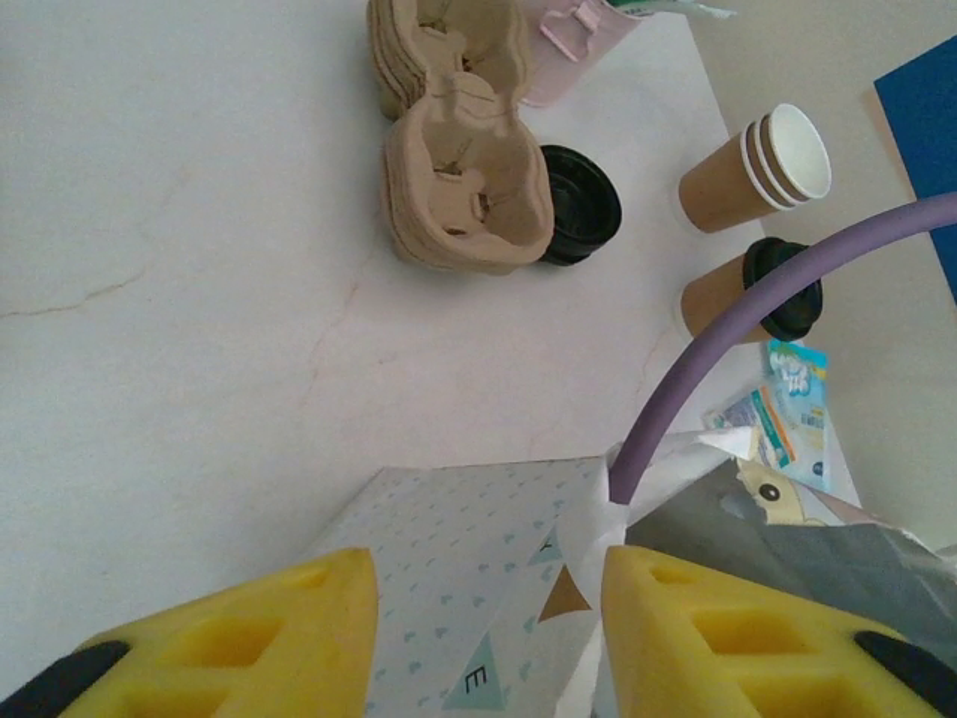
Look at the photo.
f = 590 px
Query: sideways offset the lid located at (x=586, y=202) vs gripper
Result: Probably 0.081 m to the right.
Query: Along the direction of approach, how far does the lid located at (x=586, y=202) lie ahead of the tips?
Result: Close to 0.409 m.
